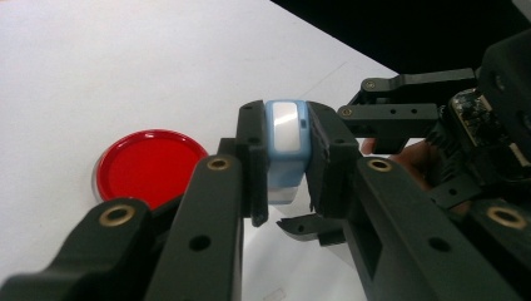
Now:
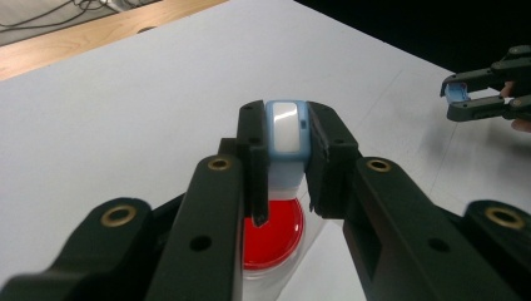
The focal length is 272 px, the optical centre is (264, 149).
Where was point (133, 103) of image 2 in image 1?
[51, 56]
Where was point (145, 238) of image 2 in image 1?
on the gripper
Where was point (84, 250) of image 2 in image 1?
on the gripper
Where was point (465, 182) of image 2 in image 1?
hidden
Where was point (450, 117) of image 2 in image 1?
hidden
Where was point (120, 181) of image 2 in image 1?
[15, 128]
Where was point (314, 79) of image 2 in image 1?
[257, 59]
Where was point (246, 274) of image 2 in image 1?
hidden
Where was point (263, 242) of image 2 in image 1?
[164, 196]
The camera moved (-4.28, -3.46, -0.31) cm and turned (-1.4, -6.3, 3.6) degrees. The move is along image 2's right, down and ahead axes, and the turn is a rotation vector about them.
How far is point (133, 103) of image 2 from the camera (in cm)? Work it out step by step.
In image 1: (51, 56)
Lens distortion: small
Corrected for the turn = (51, 56) rotated by (1.4, 6.3, -3.6) degrees = (89, 68)
Shift in x = 89 - 133 = -44 px
Pixels from centre = 89 - 264 = -175 px
Depth = (focal length * move right - pixels from centre * move ahead) / shift = (272 * (-4.28) - (-175) * (-0.31)) / (-44) = (-1164.16 - 54.25) / (-44) = -1218.41 / (-44) = 27.7 cm
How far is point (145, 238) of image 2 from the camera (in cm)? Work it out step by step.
In image 1: it moves with the camera, so can't triangulate
Depth ≈ 6.0 cm
